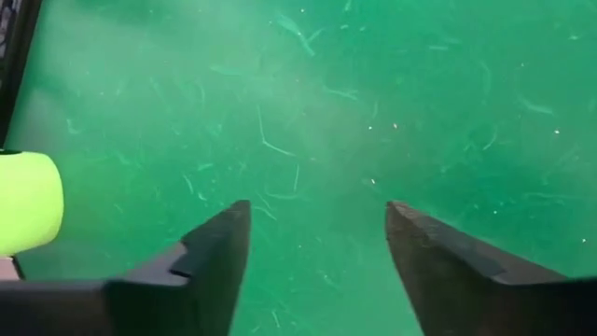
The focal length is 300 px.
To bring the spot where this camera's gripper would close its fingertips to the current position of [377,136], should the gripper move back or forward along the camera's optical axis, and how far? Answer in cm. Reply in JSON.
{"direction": "forward", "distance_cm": 5.4}

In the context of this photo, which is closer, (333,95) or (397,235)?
(397,235)

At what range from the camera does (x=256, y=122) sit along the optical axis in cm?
20.5

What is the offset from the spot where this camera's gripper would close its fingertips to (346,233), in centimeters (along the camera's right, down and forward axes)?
(1.8, 2.0, 6.4)

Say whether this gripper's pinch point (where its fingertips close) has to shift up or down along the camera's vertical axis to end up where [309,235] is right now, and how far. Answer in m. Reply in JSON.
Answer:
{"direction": "down", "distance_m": 0.023}

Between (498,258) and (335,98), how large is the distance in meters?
0.13

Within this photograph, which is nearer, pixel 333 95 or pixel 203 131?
pixel 333 95

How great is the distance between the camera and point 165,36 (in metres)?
0.25

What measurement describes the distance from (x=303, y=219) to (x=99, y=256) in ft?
0.81

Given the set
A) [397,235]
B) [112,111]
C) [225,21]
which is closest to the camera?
[397,235]

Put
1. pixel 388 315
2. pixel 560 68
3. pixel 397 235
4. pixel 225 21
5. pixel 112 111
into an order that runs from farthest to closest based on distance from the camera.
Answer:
pixel 112 111
pixel 225 21
pixel 388 315
pixel 560 68
pixel 397 235

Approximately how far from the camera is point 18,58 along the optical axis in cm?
38.1

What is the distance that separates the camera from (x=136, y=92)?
27.3 cm

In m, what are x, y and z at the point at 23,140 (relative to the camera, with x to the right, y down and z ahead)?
(-0.363, -0.035, 0.398)

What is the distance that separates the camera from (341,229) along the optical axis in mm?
175

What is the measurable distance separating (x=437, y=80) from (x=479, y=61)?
1.9 cm

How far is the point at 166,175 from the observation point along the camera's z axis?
0.25 metres

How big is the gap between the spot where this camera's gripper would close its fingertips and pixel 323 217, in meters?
0.07

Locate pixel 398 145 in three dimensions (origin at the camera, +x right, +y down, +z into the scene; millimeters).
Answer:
(53, -11, 158)

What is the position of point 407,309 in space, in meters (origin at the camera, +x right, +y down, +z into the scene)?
(0.057, 0.074, 0.157)

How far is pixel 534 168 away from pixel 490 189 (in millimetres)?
19

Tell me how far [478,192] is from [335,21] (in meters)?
0.12

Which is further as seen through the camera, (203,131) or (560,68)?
(203,131)

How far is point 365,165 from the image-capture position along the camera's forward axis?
6.59 inches

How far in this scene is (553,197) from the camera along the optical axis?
0.415 ft

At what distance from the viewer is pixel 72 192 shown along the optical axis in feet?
1.10

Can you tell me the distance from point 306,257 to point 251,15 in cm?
16.4
